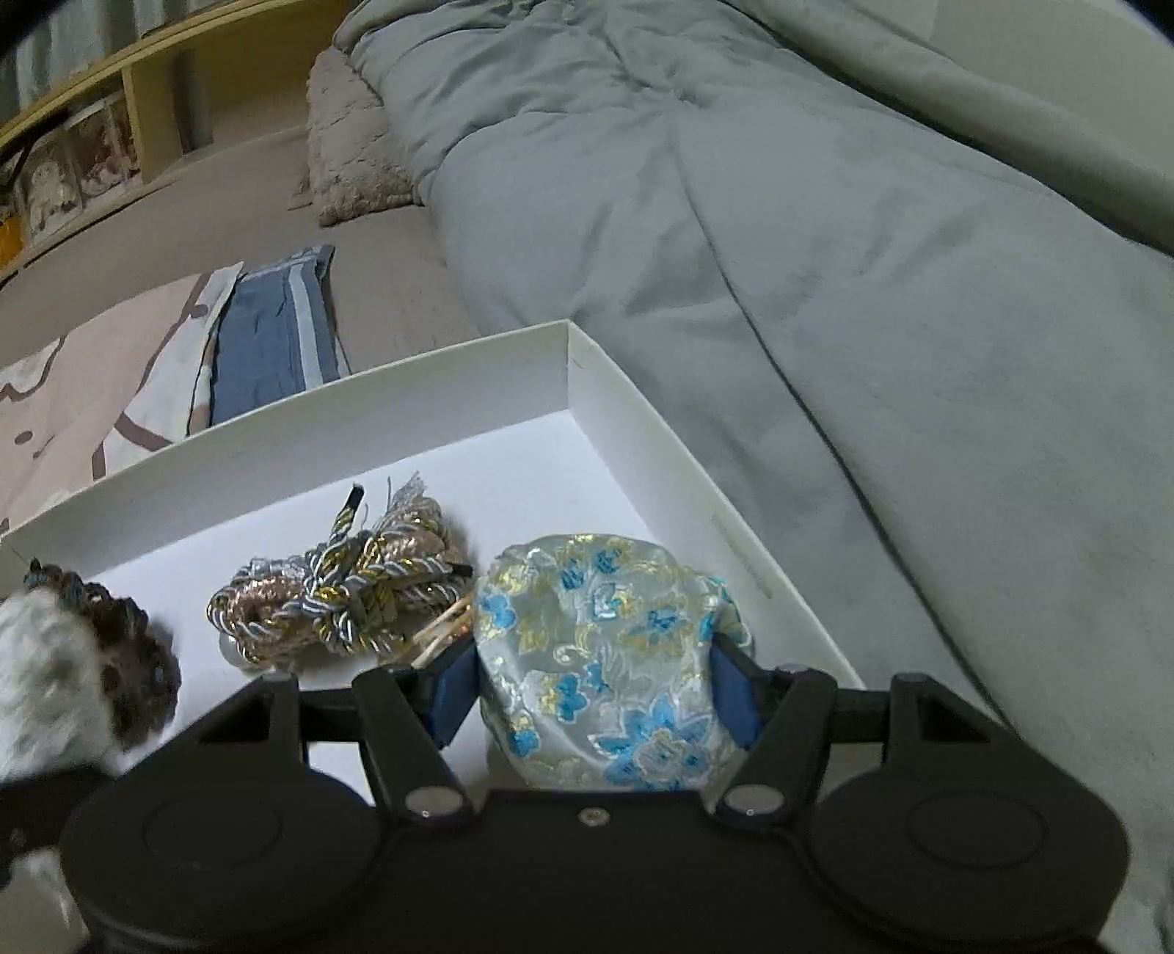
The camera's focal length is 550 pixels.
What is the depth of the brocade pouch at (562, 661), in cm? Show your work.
Physical span ~ 5.4 cm
Opposite edges: (480, 661), (710, 662)
Span in the image = sqrt((710 - 480)**2 + (662 - 661)**2) = 230 px
Depth = focal length * physical span / span in the image = 550 * 5.4 / 230 = 12.9 cm
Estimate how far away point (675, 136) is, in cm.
24.5
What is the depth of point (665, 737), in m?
0.12
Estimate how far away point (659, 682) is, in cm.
12.1
